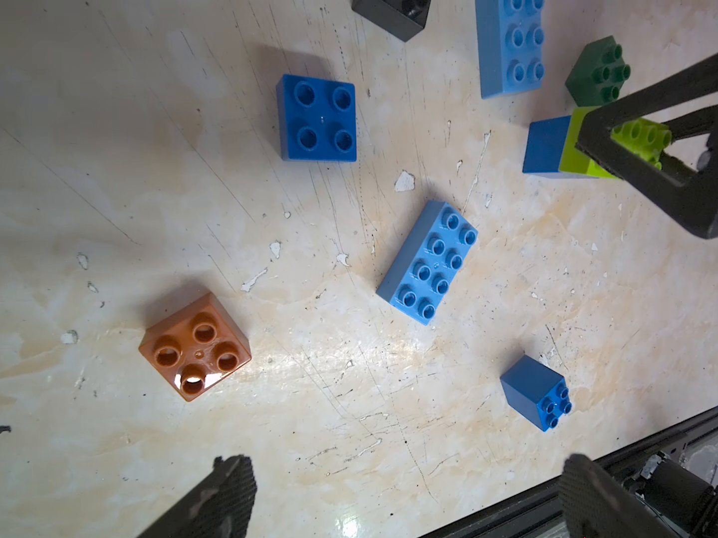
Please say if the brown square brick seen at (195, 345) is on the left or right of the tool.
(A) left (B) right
A
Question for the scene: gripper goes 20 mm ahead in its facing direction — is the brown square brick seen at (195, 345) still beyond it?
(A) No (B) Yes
B
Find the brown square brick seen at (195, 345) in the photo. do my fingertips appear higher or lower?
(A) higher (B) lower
B
